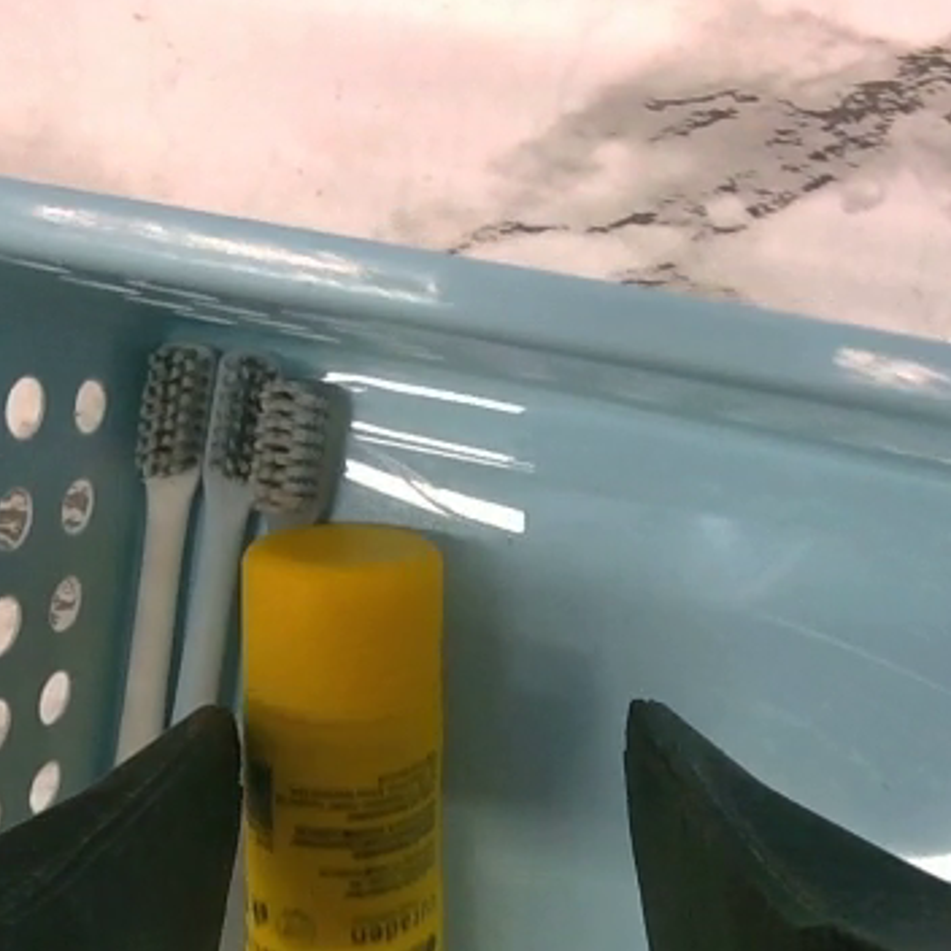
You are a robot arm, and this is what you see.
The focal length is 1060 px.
Someone directly in front of the camera, looking back at it, wants to face the toothbrushes at pixel <217, 449>. Should they turn right or left?
(A) right
(B) left
Answer: (A) right
If you stood beside the camera facing the same way as the lens, which side is the toothbrushes at pixel <217, 449> on, right or left?
(A) right
(B) left
Answer: (B) left
